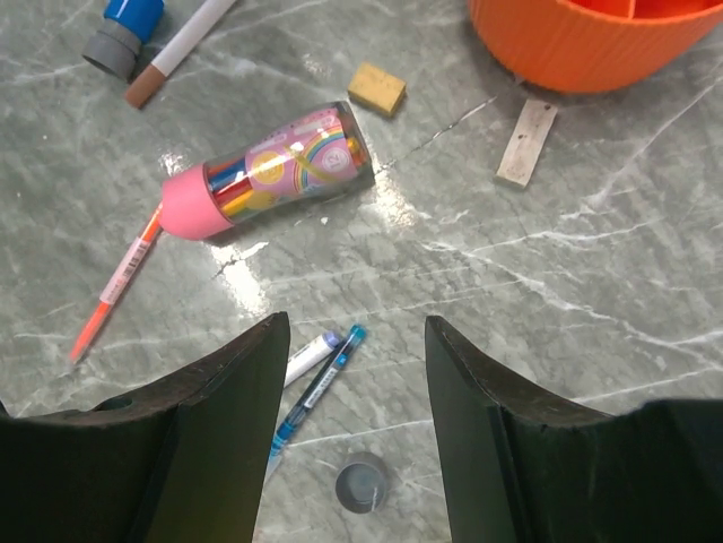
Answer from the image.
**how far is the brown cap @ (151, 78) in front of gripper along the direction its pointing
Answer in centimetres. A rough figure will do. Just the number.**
21

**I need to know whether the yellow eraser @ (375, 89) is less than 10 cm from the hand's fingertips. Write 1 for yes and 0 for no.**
0

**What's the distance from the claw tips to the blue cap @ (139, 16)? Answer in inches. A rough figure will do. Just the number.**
11

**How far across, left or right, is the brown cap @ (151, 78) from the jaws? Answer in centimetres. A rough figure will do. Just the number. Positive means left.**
+14

